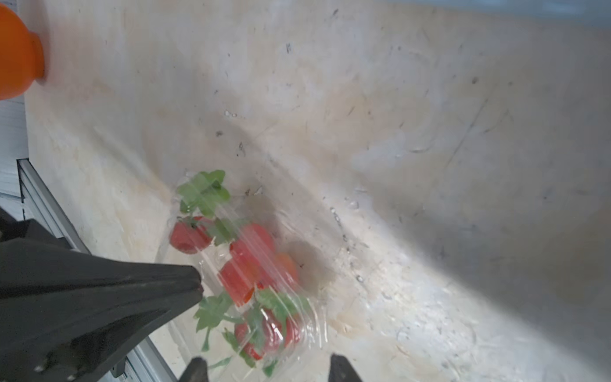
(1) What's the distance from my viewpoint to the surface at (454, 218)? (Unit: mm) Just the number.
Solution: 114
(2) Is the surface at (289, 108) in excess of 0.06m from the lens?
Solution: yes
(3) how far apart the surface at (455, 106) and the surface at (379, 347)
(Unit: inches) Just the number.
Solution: 3.9
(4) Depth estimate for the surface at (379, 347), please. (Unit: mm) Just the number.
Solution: 139
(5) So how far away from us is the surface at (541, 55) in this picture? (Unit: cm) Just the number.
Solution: 9.4
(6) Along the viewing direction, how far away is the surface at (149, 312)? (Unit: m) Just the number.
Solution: 0.129
